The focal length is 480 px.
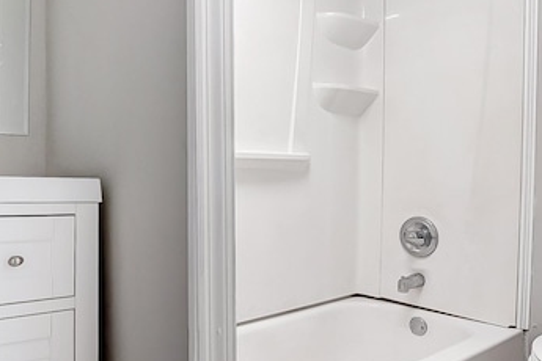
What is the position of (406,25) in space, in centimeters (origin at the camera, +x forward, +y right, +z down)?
(257, 66, -78)

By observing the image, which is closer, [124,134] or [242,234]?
[124,134]

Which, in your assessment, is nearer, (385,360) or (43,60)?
(43,60)

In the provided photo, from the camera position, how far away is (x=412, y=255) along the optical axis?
2.54m

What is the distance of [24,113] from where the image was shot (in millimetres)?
1613

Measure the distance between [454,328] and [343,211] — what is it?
2.46ft

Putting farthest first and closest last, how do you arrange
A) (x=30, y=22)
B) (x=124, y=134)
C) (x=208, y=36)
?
(x=30, y=22)
(x=124, y=134)
(x=208, y=36)

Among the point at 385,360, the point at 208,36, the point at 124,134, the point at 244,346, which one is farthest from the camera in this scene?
the point at 385,360

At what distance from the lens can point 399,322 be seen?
247 centimetres

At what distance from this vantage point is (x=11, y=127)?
5.21 ft

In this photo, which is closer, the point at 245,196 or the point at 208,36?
the point at 208,36

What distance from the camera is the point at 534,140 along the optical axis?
2217 mm

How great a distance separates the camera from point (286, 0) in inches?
90.6

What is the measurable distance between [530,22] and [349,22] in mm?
770

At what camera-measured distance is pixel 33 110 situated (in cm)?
164

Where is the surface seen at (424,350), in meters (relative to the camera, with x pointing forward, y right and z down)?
(2.35, 0.70, 0.80)

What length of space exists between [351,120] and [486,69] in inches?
26.0

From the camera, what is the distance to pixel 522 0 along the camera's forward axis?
2.23m

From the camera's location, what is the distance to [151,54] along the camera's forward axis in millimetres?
1135

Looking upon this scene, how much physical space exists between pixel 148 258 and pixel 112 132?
372 mm

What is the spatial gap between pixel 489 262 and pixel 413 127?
2.37ft

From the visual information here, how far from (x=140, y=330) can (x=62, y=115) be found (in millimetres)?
798

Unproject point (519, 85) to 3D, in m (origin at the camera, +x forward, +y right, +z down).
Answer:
(2.23, 1.04, -0.40)
